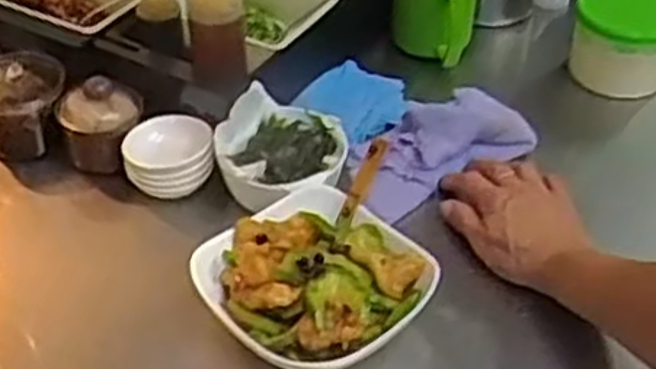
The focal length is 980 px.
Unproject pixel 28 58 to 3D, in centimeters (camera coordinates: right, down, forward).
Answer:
(-26.4, -11.1, 84.9)

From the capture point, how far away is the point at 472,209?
791 mm

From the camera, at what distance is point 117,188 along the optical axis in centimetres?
82.3

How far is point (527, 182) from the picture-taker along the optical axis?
0.802 meters

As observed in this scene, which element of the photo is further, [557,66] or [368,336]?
[557,66]

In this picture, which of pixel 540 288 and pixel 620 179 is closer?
pixel 540 288

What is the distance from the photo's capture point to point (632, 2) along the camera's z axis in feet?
3.077

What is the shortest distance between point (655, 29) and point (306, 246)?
41.9cm

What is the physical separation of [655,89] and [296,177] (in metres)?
0.401

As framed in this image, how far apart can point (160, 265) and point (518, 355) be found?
0.277 metres

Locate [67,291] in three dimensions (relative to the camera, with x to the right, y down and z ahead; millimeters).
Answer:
(-198, 81, 739)

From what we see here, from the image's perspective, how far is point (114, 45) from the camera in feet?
2.743

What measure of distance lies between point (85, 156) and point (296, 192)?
7.76 inches

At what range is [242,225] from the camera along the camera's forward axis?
0.738 m

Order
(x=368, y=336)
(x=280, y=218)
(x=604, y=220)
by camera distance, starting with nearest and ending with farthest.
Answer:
1. (x=368, y=336)
2. (x=280, y=218)
3. (x=604, y=220)

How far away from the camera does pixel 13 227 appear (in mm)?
798

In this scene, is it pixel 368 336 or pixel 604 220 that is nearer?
pixel 368 336

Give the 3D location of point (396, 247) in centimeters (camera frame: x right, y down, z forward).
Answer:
(5.1, 4.7, 72.6)

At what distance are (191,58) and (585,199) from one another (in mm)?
372

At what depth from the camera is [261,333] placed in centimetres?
67.7

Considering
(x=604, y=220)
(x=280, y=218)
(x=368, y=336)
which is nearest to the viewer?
(x=368, y=336)

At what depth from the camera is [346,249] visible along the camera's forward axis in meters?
0.707

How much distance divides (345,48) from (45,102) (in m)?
0.290
